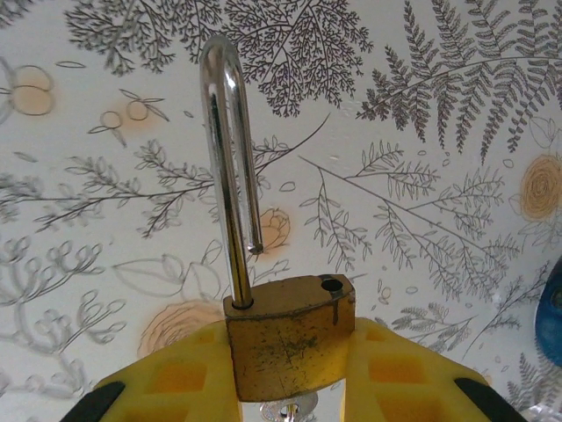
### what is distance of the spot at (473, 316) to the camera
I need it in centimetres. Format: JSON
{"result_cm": 20.4}

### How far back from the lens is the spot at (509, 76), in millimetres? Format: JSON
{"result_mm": 179}

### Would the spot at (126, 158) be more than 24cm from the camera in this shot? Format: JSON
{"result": false}

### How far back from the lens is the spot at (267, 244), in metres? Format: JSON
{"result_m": 0.145}

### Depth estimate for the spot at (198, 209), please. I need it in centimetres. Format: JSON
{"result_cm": 13.2}

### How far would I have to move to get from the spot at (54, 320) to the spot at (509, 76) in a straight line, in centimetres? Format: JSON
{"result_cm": 23.6}

